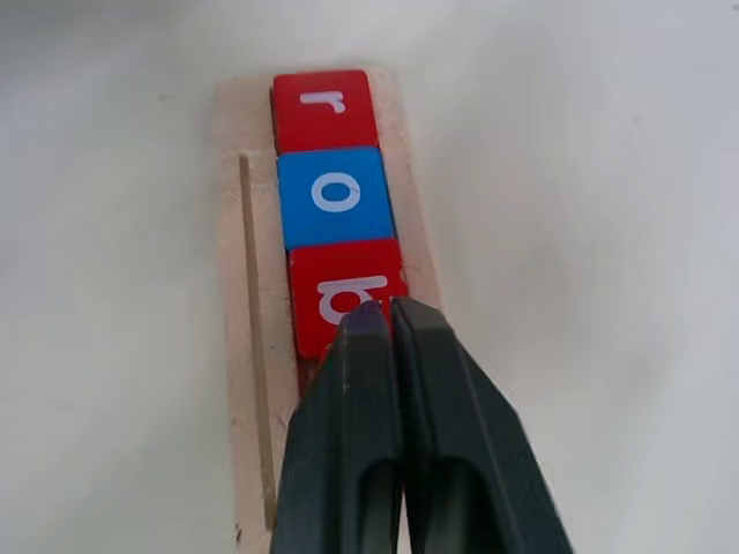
Input: Which of the point at (234, 480) and the point at (311, 163) is at the greater distance from the camera?
Output: the point at (311, 163)
Input: Which of the point at (373, 156) and the point at (367, 352) is at the greater distance from the camera?
Output: the point at (373, 156)
Input: So how far away from us is the point at (517, 206) in this picture?
Output: 14.9 cm
Input: What's the camera depth reading for the point at (480, 300)?
Output: 13.6 cm
Input: Find the depth of the point at (479, 277).
Output: 13.9 cm
